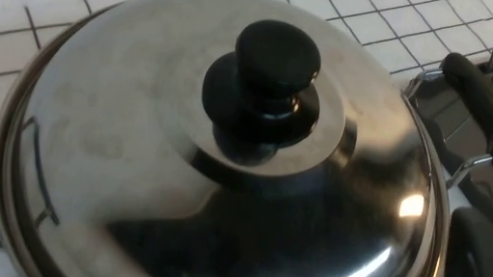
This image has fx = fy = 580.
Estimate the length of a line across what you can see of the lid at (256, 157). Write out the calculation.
Actual span ≈ 20.6 cm
Edges: (17, 157), (428, 157)
Span in the image = 428 − 17 = 411 px
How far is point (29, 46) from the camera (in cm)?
50.8
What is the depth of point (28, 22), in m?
0.516
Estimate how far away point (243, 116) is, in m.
0.262
